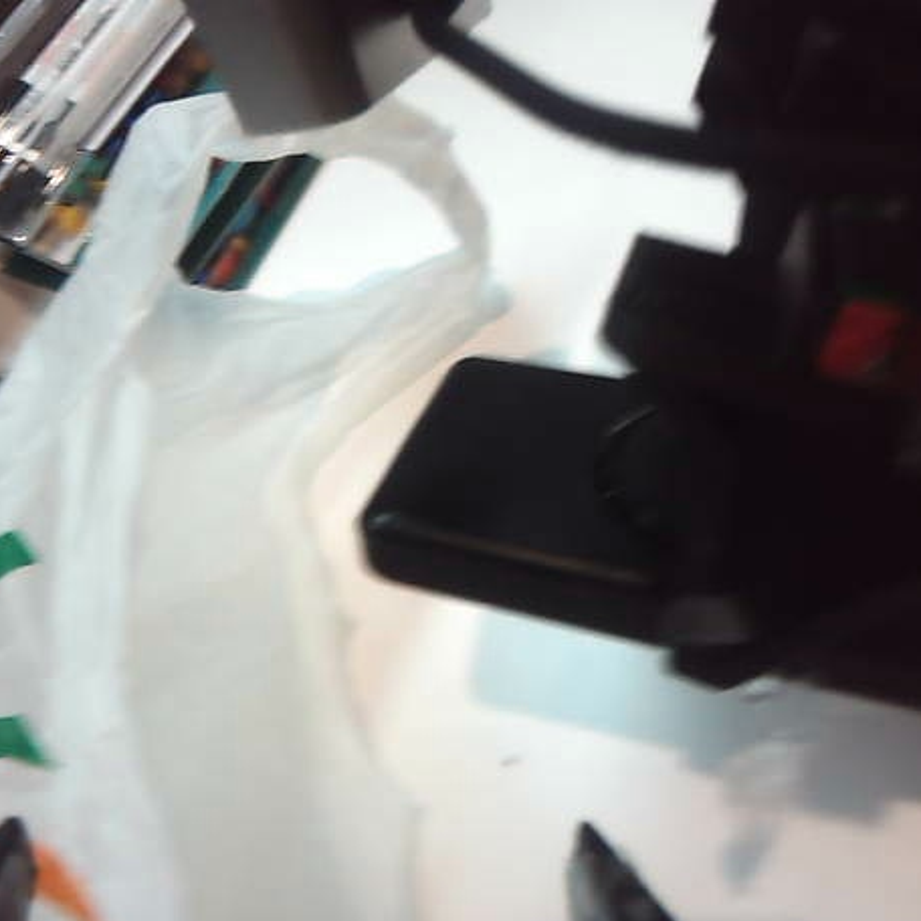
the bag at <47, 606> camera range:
18.1 cm
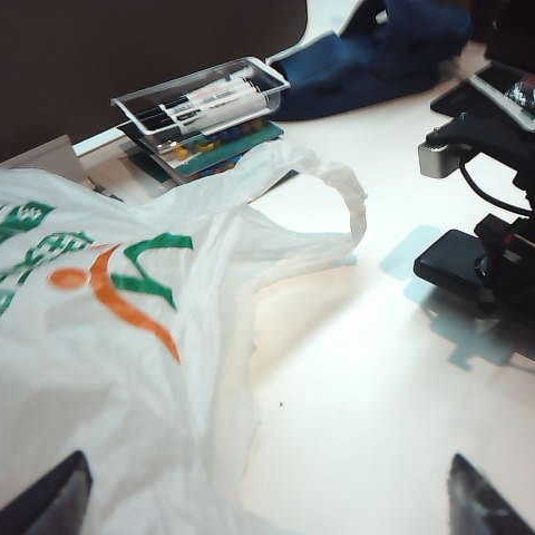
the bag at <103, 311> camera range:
25.0 cm
